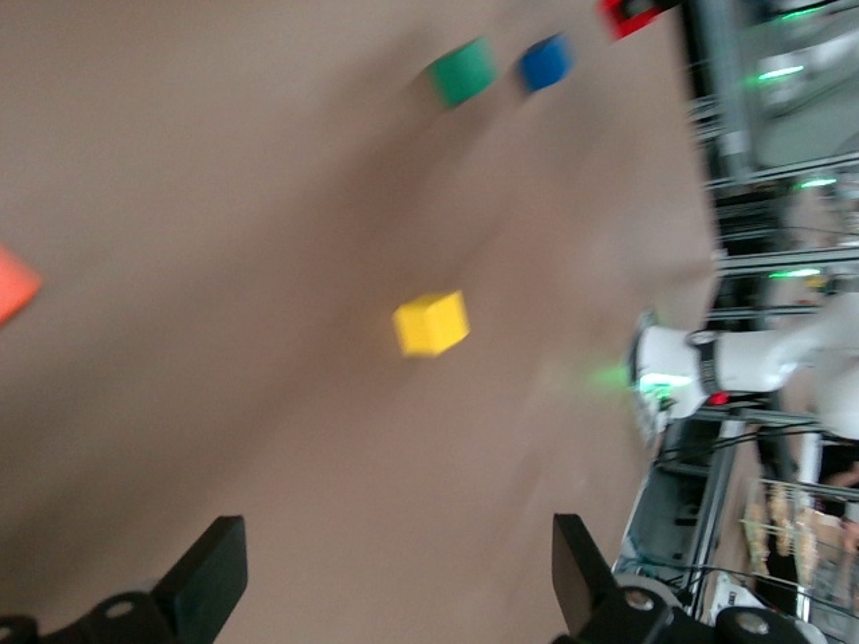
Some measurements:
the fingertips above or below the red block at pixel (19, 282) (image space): Below
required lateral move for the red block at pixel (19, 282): Left
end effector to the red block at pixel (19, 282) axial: 0.132m
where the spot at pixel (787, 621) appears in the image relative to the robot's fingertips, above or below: Below
